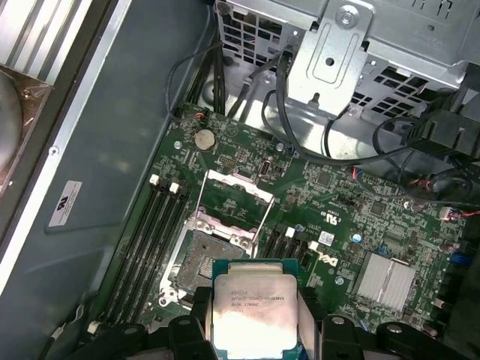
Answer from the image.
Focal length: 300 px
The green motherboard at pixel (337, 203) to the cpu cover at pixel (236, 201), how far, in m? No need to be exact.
They're about 0.10 metres apart.
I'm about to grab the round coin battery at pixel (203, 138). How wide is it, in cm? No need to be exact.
I'd put it at 2 centimetres.
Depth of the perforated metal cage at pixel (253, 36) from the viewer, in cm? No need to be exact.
26 centimetres from the camera.
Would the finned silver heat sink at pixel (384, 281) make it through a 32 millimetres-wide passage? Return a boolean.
False
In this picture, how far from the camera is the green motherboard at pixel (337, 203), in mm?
It's roughly 289 millimetres from the lens.
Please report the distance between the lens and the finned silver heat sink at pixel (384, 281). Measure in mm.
The camera is 273 millimetres from the finned silver heat sink at pixel (384, 281).
